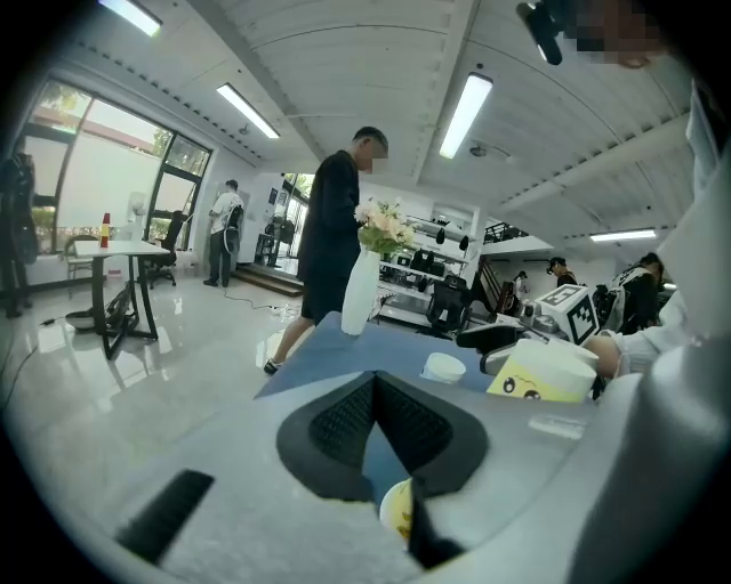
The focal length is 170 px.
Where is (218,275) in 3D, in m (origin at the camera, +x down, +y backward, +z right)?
(-0.236, -2.378, -2.616)

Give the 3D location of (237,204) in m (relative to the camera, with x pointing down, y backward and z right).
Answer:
(-1.406, -2.255, -2.226)

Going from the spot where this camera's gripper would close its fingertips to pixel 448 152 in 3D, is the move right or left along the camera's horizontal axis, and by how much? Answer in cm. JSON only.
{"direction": "right", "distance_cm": 93.1}

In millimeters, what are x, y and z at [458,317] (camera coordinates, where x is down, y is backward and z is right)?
(396, -2211, 1207)

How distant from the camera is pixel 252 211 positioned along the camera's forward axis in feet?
12.451

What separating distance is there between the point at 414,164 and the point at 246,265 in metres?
4.250

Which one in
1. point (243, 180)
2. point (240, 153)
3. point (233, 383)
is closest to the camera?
point (233, 383)

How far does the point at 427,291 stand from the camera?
2942mm

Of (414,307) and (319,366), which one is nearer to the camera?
(319,366)

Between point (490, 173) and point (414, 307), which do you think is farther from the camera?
point (414, 307)

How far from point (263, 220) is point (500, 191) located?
229.17 inches

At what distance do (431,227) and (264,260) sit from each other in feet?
14.829

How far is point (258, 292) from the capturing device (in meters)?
2.735

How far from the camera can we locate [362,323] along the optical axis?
426mm

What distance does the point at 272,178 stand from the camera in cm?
401.0

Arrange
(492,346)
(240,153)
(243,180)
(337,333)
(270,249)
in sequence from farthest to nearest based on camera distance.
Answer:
(270,249) > (243,180) > (240,153) > (337,333) > (492,346)

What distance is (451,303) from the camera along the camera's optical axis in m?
2.205

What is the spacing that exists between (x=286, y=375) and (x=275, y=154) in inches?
184.63

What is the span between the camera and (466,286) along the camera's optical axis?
2116mm

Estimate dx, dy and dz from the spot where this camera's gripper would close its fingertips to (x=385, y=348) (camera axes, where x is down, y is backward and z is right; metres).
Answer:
(0.089, -0.288, 0.026)

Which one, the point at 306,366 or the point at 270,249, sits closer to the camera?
the point at 306,366

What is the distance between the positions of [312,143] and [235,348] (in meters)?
3.318

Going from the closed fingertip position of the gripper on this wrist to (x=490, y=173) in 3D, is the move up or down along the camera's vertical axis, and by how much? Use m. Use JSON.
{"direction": "up", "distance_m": 1.945}

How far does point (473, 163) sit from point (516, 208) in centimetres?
133.9

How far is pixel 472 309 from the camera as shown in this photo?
3058 mm

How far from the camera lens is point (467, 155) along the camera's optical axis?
1964 mm

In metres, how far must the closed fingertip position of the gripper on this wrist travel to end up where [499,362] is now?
0.153
